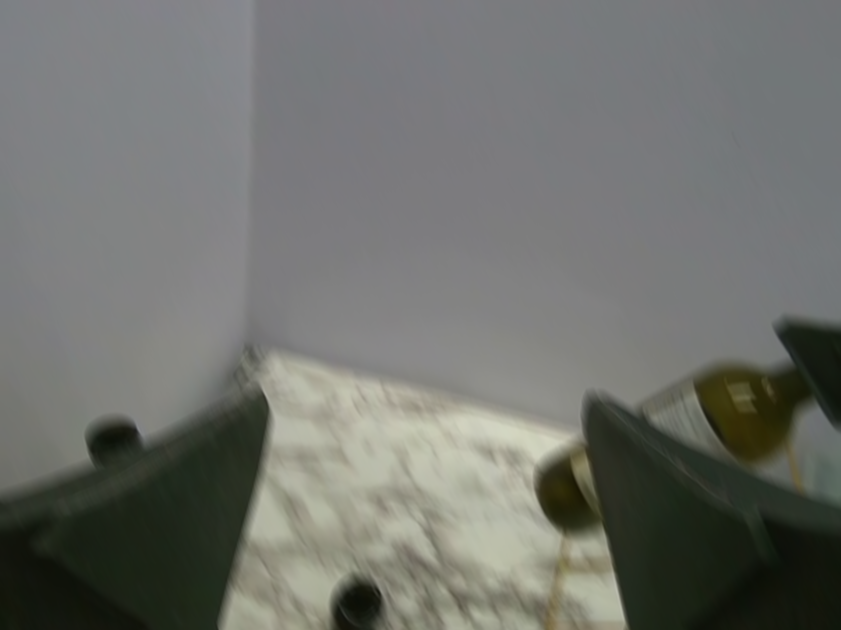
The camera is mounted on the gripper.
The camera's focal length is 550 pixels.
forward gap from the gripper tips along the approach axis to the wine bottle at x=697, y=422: 5 in
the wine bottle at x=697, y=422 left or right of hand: right
